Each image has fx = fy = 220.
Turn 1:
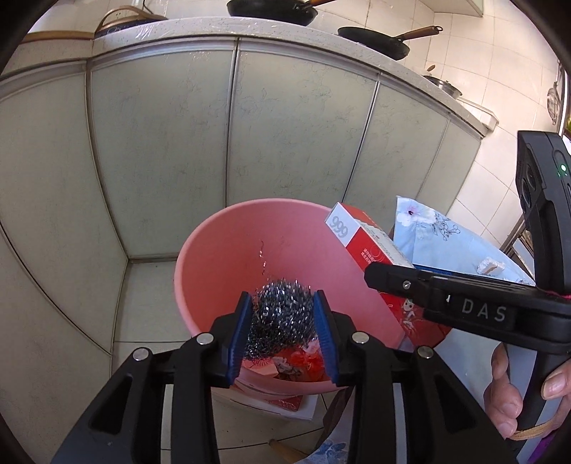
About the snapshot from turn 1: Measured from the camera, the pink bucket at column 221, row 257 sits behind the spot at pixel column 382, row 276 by 12.6 centimeters.
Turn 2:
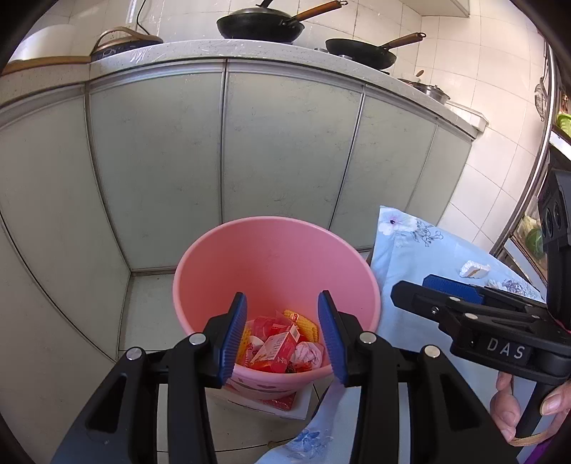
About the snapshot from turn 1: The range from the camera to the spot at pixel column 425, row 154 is 68.8 centimeters.
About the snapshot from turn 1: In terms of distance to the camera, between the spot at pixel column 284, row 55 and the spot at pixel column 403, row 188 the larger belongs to the spot at pixel column 403, row 188.
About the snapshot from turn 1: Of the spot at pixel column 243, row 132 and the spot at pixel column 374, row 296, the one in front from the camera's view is the spot at pixel column 374, row 296.
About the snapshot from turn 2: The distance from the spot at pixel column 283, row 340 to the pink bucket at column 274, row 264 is 12.2 centimeters.
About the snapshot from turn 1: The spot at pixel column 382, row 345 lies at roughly 7.0 centimeters from the camera.
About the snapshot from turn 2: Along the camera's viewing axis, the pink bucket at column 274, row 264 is 35.4 centimeters out.
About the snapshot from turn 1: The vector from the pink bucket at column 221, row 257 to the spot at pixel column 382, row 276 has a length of 18.6 centimeters.
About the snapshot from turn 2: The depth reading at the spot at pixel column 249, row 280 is 35.6 centimeters.
